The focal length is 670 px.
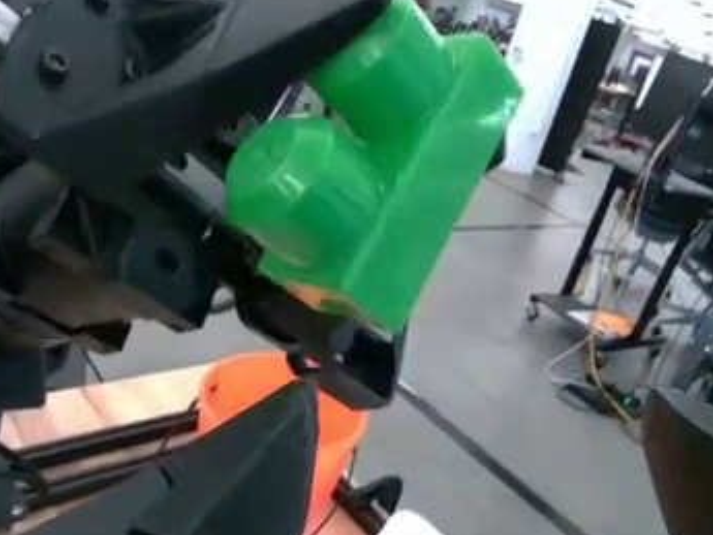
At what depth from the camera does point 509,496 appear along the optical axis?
2.266m

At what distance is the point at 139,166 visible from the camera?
0.145m

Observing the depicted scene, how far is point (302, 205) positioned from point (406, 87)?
33 mm

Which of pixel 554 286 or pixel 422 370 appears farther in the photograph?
pixel 554 286

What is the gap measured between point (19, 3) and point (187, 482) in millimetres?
148

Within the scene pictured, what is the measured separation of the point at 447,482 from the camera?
225.9 cm

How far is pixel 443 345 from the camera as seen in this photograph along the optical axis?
10.381ft

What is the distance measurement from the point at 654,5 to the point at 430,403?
4568 mm

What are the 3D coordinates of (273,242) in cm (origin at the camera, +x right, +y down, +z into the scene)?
(-1.5, -0.5, 12.9)

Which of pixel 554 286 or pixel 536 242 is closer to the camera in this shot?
pixel 554 286

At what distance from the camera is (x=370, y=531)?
0.743 m

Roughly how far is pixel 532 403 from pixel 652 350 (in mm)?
987

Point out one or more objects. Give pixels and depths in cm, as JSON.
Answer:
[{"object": "bright green brick", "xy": [368, 149], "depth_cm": 13.9}]

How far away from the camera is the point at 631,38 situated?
5.706 metres

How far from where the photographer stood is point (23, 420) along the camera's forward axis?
0.777 metres

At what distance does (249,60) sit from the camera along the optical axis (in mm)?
131

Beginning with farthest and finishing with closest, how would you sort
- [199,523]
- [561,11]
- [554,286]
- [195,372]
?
[561,11] → [554,286] → [195,372] → [199,523]

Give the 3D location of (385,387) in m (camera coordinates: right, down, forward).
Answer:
(0.010, 0.041, 0.226)
